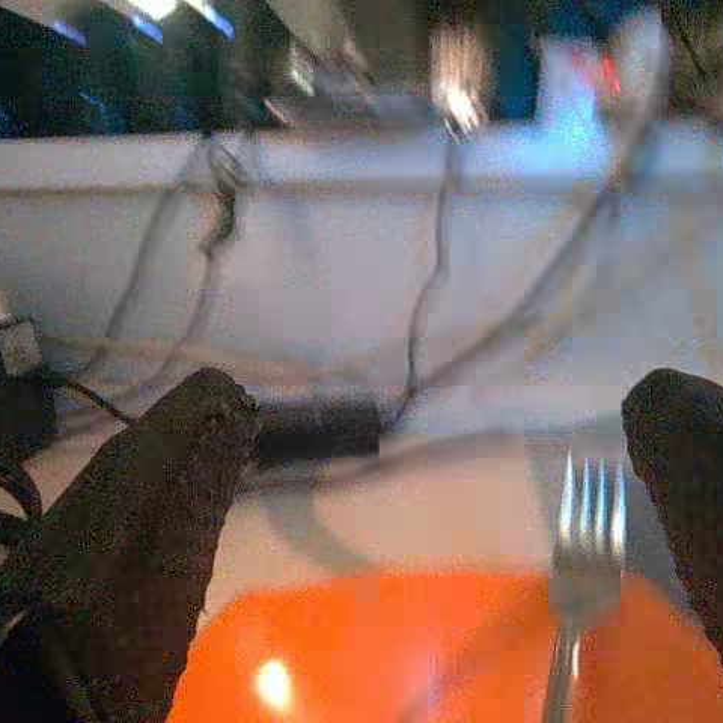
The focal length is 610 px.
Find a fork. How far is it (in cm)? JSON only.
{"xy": [592, 523], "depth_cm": 23.6}
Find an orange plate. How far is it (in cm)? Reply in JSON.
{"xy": [414, 646], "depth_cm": 22.8}
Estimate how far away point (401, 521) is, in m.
0.391
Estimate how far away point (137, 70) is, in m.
0.488
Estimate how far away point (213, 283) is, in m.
0.494
